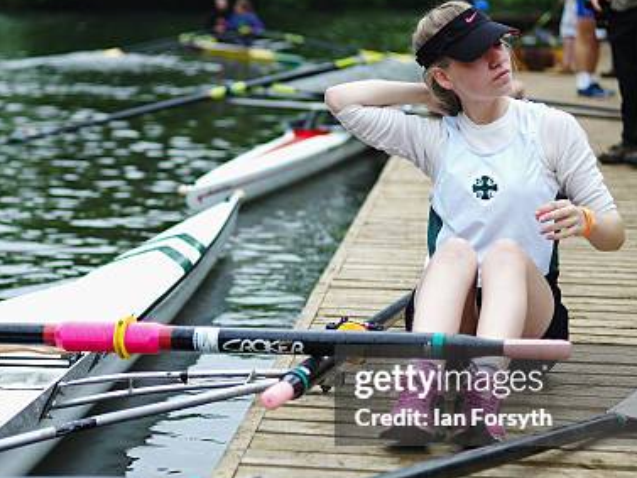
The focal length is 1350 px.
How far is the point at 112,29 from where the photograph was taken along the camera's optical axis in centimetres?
3848

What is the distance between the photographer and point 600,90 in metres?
16.6

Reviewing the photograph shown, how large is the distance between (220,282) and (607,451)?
556 centimetres

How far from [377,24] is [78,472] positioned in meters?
39.4

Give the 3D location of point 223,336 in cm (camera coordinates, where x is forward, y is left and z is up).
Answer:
(463, 32, -34)

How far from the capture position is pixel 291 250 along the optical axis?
11265 millimetres

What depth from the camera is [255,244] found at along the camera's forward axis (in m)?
11.4

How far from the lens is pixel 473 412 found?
4534 mm

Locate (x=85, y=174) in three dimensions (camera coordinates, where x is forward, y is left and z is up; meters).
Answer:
(14.33, 2.48, 0.68)

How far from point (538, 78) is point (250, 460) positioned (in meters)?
16.0

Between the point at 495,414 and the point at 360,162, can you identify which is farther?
the point at 360,162

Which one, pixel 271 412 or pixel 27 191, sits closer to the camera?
pixel 271 412

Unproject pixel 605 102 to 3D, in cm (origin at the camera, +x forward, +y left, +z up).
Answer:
(1607, -334, 159)

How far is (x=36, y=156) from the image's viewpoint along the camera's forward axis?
50.6 ft

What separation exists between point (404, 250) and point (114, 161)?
24.1 feet

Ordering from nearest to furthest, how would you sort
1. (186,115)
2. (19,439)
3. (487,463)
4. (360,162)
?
1. (487,463)
2. (19,439)
3. (360,162)
4. (186,115)

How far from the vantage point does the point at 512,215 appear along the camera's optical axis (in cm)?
483

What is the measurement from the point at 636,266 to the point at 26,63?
18.5 meters

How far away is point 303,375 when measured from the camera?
176 inches

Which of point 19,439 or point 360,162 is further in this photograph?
point 360,162

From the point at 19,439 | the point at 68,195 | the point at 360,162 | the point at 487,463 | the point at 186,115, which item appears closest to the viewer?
the point at 487,463

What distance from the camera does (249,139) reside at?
17224 mm

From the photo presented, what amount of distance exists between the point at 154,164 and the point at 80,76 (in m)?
9.30
